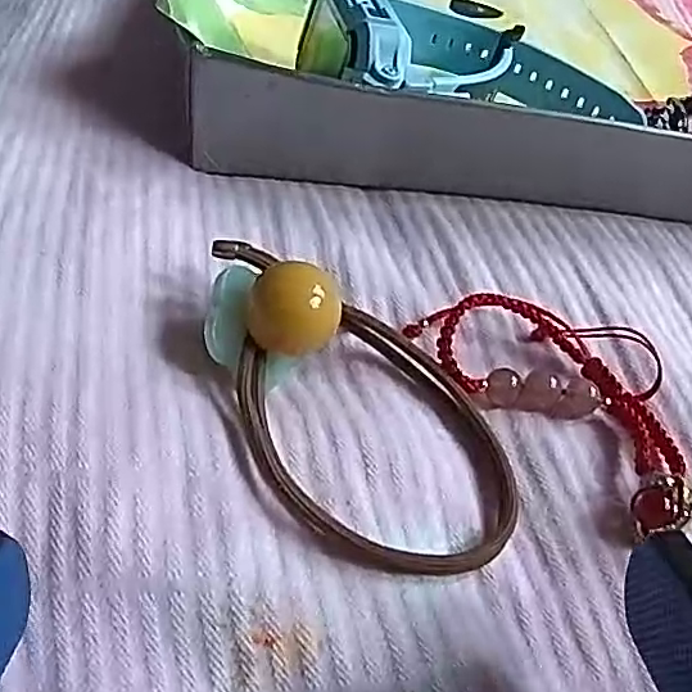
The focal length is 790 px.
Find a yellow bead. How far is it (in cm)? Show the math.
Location: (298, 304)
Edge pixels: (248, 301), (341, 316)
Apparent size = sqrt((341 - 248)^2 + (316 - 301)^2) = 94 px
Real size: about 1.7 cm
Depth = focal length * real size / apparent size = 790 * 1.7 / 94 = 14.3 cm
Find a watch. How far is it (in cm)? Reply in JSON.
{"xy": [369, 37], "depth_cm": 18.6}
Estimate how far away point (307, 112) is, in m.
0.189
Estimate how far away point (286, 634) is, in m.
0.112
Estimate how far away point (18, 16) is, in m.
0.264
